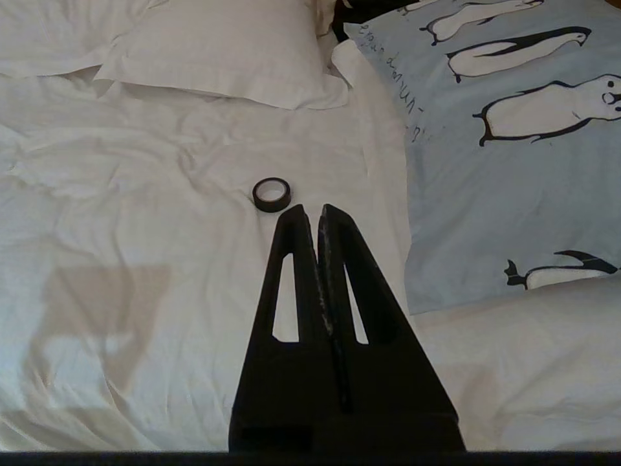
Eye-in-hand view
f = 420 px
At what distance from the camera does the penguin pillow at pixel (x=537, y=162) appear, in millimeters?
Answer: About 341 mm
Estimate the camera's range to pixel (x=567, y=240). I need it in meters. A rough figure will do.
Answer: About 0.33 m
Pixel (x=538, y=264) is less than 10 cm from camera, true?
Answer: No
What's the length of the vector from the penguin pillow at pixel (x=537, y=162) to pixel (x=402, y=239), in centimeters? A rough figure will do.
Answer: About 19 cm
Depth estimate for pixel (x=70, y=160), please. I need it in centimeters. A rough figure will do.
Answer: About 67 cm
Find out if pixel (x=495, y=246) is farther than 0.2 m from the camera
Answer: Yes
